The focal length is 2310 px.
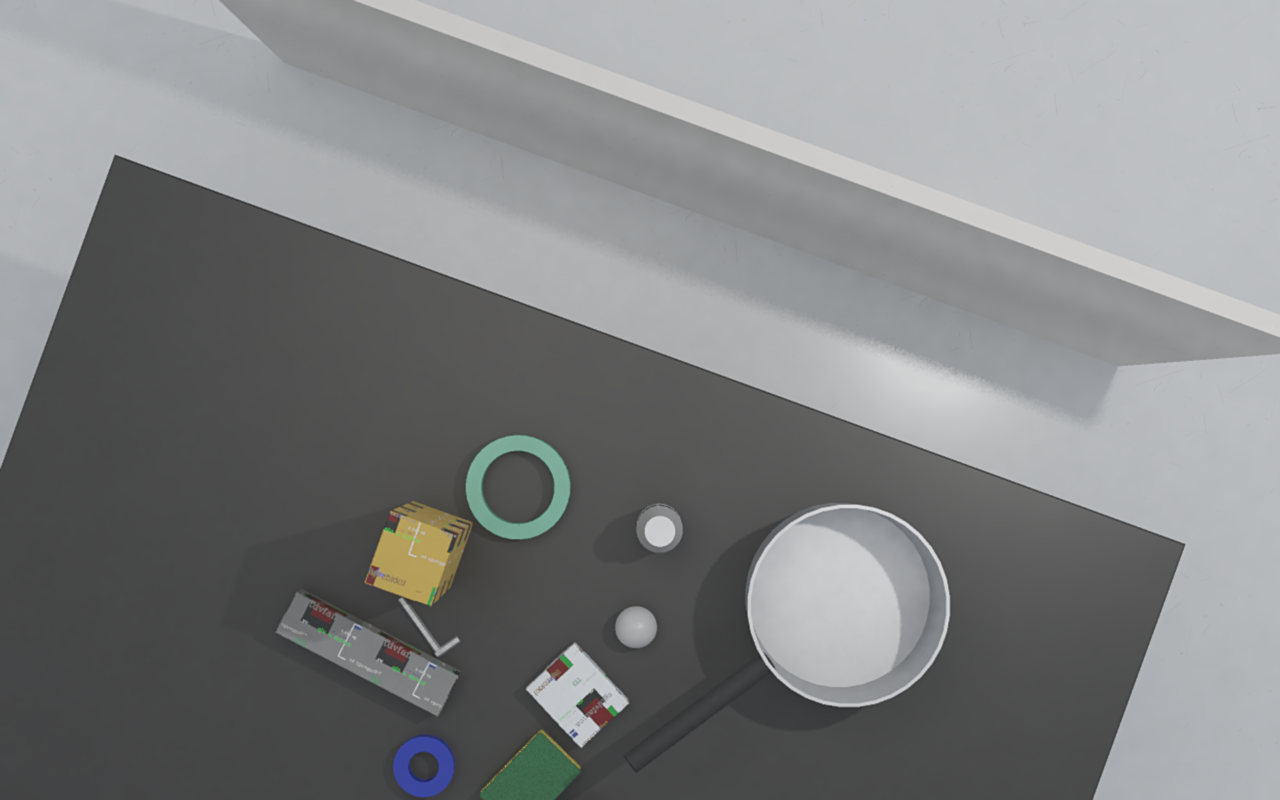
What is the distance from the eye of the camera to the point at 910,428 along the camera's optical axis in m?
3.13

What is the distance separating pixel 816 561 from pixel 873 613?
8.0 centimetres

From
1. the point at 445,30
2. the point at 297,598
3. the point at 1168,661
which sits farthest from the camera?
the point at 1168,661

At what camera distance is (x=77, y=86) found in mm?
3136

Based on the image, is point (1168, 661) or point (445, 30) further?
point (1168, 661)

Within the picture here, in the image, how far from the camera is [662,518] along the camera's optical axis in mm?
2296

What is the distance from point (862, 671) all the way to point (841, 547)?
13.0cm

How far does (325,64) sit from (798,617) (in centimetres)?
102.6

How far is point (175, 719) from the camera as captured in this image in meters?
2.40

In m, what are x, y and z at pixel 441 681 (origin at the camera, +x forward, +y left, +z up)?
(2.359, 0.203, -0.287)

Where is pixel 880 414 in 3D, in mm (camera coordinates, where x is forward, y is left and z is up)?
(3135, -326, -20)

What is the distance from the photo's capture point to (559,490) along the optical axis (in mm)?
2374

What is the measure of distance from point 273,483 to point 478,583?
0.24 m

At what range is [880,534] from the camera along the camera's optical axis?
7.856 ft

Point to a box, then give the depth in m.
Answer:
[418, 552], 2.176 m

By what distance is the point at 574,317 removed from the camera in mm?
3135

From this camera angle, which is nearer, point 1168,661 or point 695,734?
point 695,734

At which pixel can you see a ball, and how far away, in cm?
[636,627], 235.5 cm

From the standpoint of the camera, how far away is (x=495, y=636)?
2.40 meters
